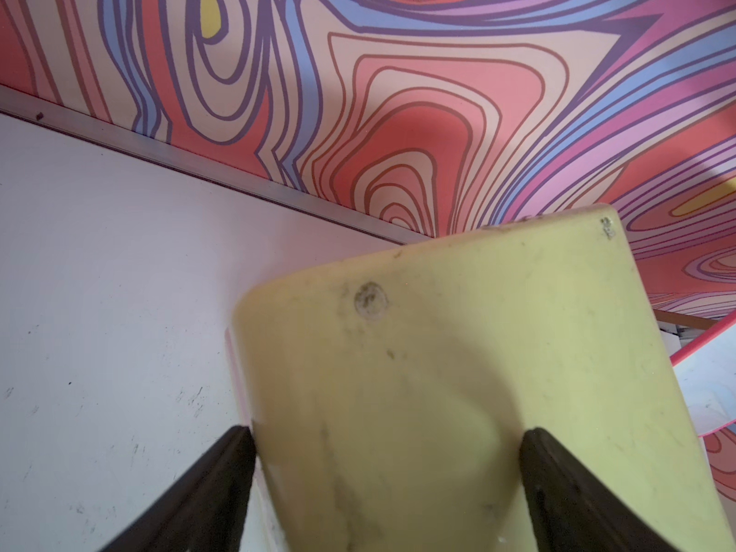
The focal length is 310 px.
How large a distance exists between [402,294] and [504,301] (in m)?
0.040

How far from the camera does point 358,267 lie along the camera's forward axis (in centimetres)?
9.2

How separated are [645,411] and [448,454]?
0.101 m

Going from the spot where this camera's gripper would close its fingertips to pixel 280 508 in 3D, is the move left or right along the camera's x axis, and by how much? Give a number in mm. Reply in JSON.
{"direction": "left", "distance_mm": 31}

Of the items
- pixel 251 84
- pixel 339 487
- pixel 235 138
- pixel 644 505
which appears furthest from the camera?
pixel 235 138

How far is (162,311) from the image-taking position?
0.266 meters

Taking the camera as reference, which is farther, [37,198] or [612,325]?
[37,198]

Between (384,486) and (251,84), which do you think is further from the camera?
(251,84)

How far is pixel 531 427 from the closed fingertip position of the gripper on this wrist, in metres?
0.046

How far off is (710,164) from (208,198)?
0.475m

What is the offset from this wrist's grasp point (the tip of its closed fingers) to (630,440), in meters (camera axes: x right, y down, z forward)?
(0.097, 0.012, 0.020)

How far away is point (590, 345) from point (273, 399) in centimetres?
11.8

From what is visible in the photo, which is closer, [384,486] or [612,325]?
[384,486]

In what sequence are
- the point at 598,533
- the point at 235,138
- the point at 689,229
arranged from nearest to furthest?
the point at 598,533
the point at 235,138
the point at 689,229

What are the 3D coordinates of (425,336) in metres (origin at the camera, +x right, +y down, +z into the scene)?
(0.018, 0.017, 0.093)

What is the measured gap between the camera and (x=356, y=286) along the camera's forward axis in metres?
0.091

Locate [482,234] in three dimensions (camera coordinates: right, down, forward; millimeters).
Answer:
(44, -15, 113)

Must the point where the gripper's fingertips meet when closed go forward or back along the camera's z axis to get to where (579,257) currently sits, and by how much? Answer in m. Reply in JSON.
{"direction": "forward", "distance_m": 0.033}

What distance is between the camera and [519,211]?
0.354 meters

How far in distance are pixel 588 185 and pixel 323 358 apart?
34.6cm

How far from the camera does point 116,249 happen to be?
0.874 feet

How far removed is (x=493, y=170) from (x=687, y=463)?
0.822 feet

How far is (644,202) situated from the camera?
12.50 inches

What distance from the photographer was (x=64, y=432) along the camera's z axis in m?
0.226

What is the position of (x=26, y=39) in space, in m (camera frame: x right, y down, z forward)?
(-0.245, -0.160, 0.242)

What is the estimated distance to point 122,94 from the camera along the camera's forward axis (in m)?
0.272

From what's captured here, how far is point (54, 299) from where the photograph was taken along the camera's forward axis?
244mm
